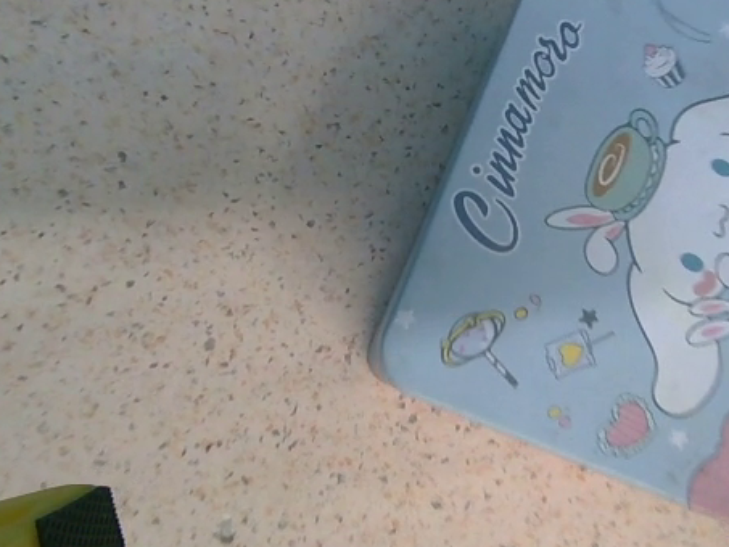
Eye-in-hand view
<question>How far from the camera would you say the point at (x=139, y=79) is? Give it in inches.</question>
<answer>11 inches.</answer>
<question>Tell me the distance between the camera and the point at (x=97, y=329). Give it in inches.</question>
<answer>10 inches.</answer>
<question>What's the depth of the point at (x=673, y=18) in this frame? Give it in inches.</question>
<answer>8 inches.</answer>
<question>What's the camera depth reading for the point at (x=12, y=301)? Give it in inches.</question>
<answer>10 inches.</answer>
<question>Please report the distance between the lens and the point at (x=161, y=52). Give it in inches.</question>
<answer>11 inches.</answer>
<question>Find the distance between the point at (x=673, y=18) and the point at (x=161, y=52). Give it in inches.</question>
<answer>8 inches.</answer>
<question>For the log: distance between the point at (x=272, y=78) and the point at (x=12, y=301)? Give it in inches.</question>
<answer>5 inches.</answer>
